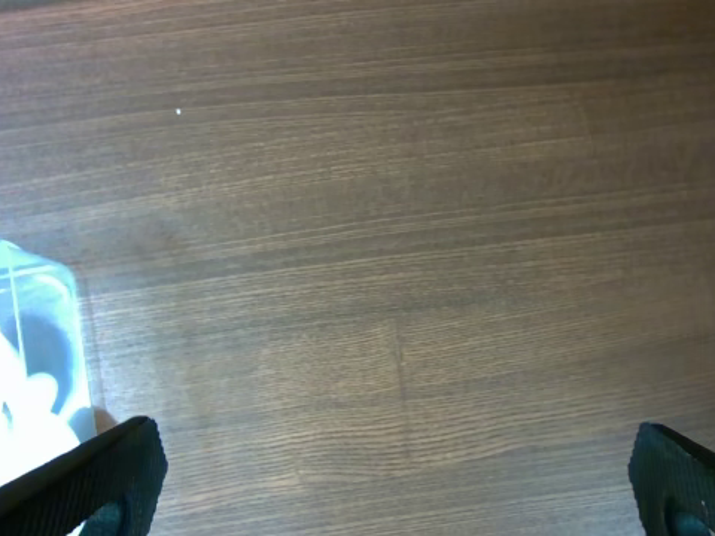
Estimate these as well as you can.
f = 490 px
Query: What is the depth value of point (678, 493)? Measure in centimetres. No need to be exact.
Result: Looks like 8 cm.
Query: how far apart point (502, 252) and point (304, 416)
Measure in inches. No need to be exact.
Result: The distance is about 7 in.
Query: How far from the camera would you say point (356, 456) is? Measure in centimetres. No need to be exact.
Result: That's 32 cm.
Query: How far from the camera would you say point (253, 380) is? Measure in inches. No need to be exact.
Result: It's roughly 13 in from the lens.
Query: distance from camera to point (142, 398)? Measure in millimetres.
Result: It's 334 mm away.
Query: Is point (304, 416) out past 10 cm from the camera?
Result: yes
